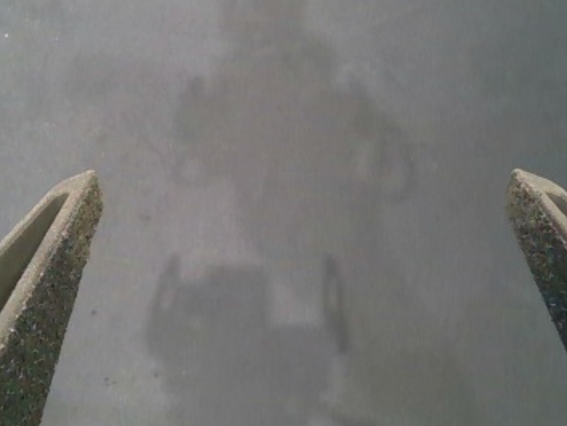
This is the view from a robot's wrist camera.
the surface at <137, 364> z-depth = 338 mm
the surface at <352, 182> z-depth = 365 mm
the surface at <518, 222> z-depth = 125 mm
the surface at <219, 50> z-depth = 360 mm
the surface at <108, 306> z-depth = 339 mm
